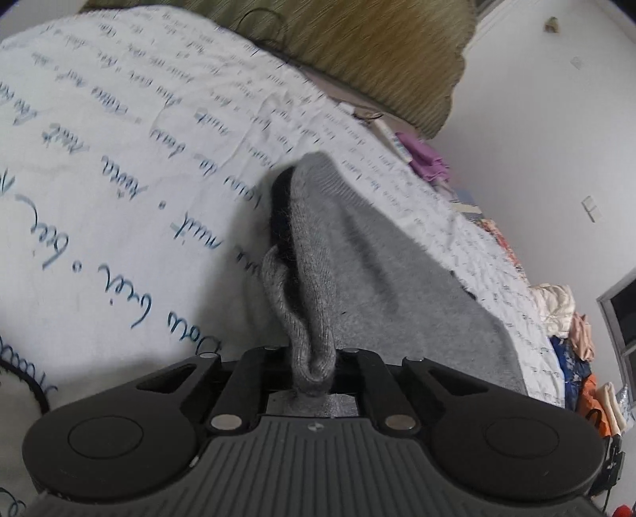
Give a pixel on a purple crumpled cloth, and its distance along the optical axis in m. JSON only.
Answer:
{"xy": [427, 159], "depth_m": 0.872}

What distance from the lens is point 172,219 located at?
0.171m

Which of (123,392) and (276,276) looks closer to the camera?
(123,392)

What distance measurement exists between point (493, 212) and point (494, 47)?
117.0cm

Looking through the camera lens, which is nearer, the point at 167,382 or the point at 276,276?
the point at 167,382

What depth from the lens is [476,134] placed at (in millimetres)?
1723

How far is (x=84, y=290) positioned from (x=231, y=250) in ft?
0.321

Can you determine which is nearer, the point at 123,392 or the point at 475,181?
the point at 123,392

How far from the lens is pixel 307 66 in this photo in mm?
856

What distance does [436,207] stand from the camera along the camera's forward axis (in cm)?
58.5

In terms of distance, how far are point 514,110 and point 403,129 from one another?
3.601 ft

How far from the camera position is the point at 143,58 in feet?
0.791

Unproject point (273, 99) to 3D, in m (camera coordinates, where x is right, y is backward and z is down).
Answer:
(-0.058, -0.379, -0.244)

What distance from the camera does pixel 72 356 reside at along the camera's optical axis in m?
0.094

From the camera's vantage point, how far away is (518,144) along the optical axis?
60.90 inches

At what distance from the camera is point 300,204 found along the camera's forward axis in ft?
0.611

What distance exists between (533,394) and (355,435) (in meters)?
0.614

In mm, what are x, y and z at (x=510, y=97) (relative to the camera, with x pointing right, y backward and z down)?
(1387, -1491, -1200)
